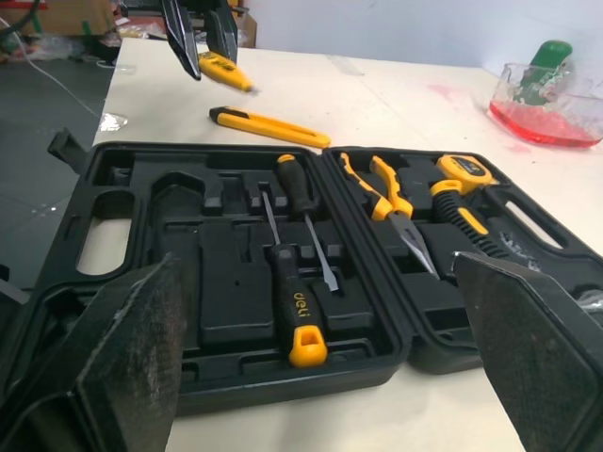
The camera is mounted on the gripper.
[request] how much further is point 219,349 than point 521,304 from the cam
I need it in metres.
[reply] 0.122
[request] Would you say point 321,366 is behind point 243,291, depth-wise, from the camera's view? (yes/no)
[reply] no
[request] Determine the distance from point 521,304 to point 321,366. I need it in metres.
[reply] 0.126
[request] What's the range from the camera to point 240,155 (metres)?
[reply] 0.330
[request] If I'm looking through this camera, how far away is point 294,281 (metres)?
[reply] 0.220
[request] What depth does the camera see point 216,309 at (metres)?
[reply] 0.201
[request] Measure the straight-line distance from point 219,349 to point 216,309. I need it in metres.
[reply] 0.021
